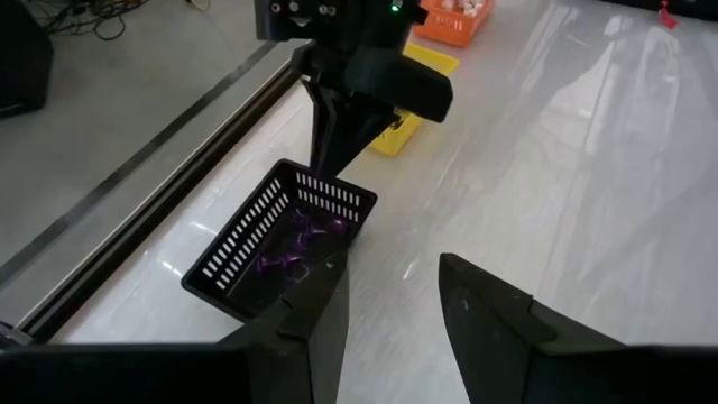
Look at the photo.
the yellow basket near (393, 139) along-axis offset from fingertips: 12 inches.
